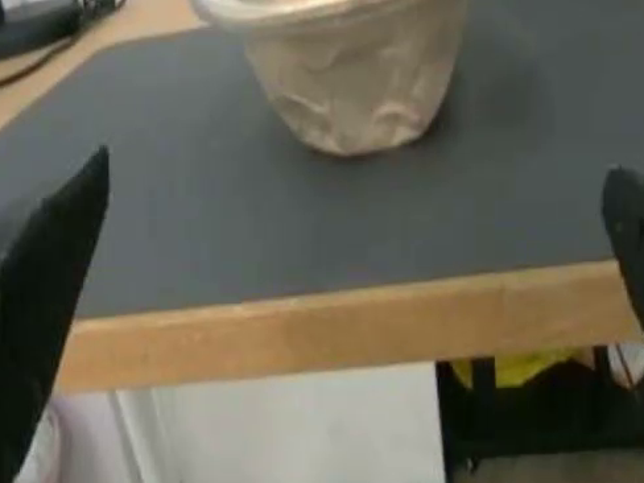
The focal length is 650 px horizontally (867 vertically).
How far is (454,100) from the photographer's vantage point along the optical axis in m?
0.334

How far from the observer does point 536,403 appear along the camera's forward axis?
120.3 cm

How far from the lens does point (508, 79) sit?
0.344 metres

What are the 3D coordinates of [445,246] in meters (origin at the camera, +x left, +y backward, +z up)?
(-0.044, -0.231, -0.001)

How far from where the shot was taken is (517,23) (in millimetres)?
417

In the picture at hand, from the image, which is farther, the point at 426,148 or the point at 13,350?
the point at 426,148

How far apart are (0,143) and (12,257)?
375 millimetres

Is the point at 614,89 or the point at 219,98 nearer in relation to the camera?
the point at 614,89

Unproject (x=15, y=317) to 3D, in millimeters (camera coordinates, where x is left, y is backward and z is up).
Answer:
(45, -93, -8)

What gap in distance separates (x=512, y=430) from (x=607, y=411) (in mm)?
173

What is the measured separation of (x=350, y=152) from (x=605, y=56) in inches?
6.12

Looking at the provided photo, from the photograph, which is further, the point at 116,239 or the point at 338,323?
the point at 116,239

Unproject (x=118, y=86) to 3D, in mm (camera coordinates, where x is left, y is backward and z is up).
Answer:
(156, -482, 89)

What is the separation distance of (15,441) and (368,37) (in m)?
0.183

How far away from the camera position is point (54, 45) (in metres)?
0.665

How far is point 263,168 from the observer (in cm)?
31.3

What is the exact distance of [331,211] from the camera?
0.869ft

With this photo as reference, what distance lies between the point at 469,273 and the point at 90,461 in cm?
105.4

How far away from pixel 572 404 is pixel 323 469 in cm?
46.2

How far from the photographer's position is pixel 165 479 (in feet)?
3.609

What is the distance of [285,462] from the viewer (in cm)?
112.8

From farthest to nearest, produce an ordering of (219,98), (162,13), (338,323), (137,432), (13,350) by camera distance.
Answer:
(137,432) > (162,13) > (219,98) > (338,323) > (13,350)

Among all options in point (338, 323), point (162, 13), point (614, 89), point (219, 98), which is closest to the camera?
point (338, 323)
